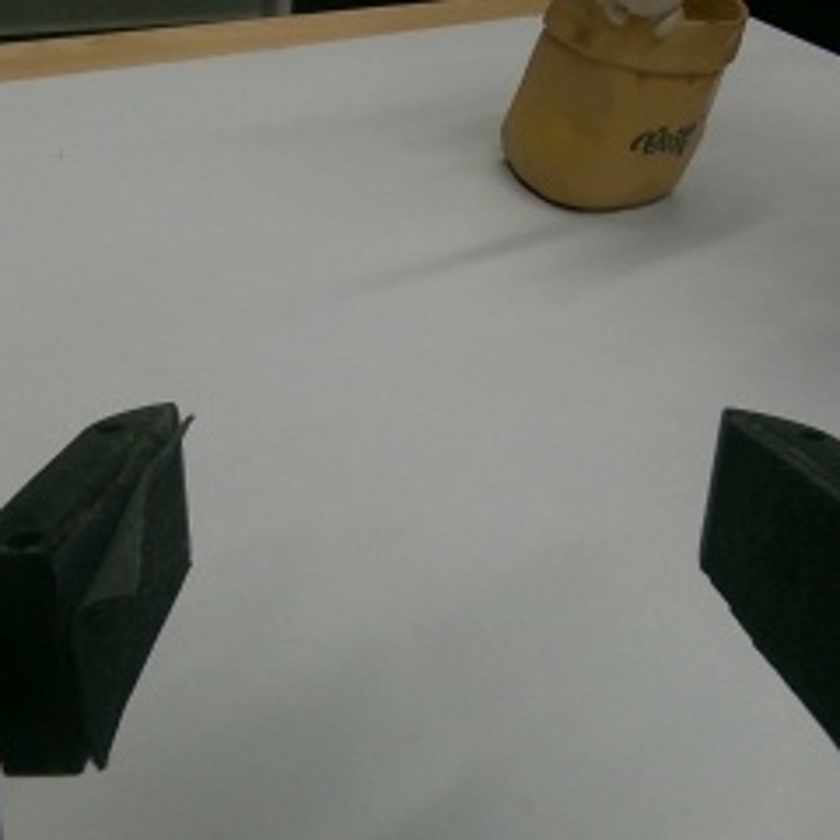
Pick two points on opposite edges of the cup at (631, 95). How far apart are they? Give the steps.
Actual size: about 7.8 cm
Edges: (528, 56), (705, 124)
Size in pixels = sqrt((705 - 528)^2 + (124 - 56)^2) = 190 px
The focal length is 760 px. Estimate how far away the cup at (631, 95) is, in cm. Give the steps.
Depth = focal length * actual size / size in pixels = 760 * 7.8 / 190 = 31.2 cm
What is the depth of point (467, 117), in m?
0.38
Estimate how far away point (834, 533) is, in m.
0.08
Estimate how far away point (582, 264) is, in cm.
29.8
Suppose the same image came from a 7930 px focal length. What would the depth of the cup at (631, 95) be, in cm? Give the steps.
Depth = focal length * actual size / size in pixels = 7930 * 7.8 / 190 = 325.5 cm
